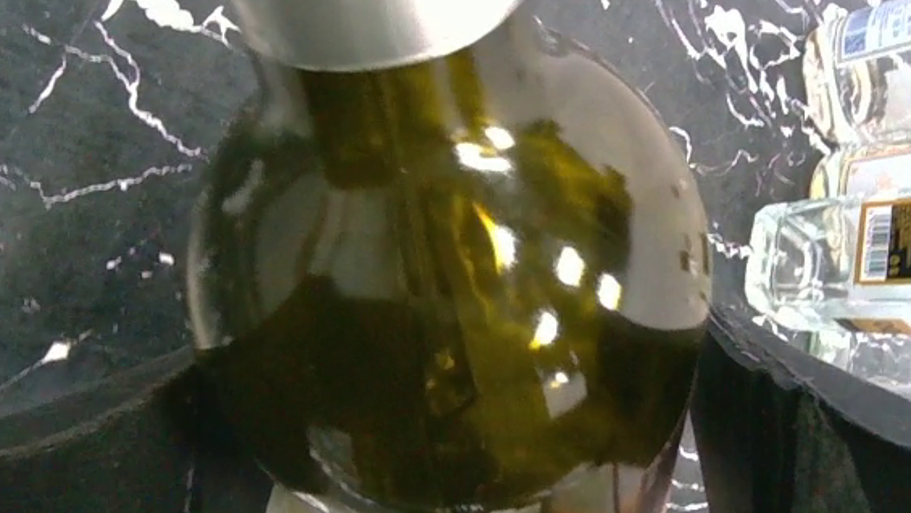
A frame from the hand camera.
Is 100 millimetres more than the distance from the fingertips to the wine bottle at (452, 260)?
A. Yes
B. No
A. Yes

